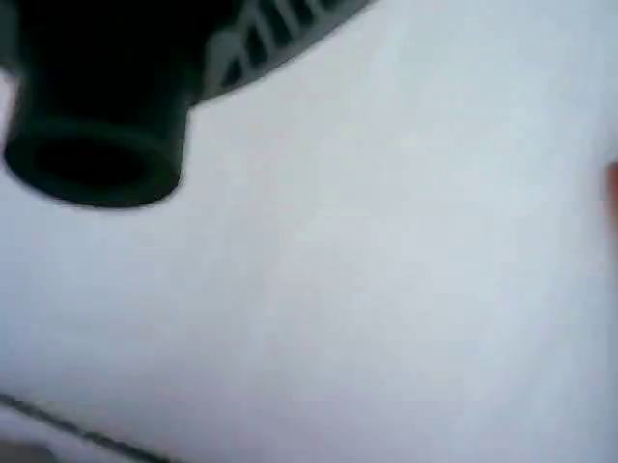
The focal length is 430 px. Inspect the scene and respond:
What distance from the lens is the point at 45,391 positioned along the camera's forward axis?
0.758ft

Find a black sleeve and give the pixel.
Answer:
(98, 146)

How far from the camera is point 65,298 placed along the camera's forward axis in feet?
0.741

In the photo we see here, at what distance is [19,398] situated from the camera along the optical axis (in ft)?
0.759

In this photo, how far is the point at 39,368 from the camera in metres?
0.230

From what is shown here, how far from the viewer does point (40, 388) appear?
0.757 feet
